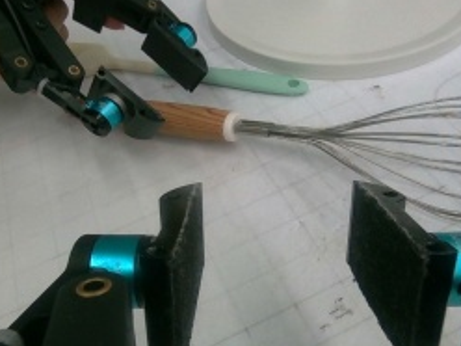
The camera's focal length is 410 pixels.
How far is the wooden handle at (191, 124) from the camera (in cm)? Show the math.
Actual size ≈ 1.8 cm
Edges: (190, 138), (193, 107)
Size in the image = √((193 - 190)² + (138 - 107)²) = 31 px
Depth = focal length · actual size / size in the image = 410 · 1.8 / 31 = 23.8 cm
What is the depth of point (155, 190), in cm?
22.7
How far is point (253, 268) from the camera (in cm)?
18.9
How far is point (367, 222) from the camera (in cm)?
10.2
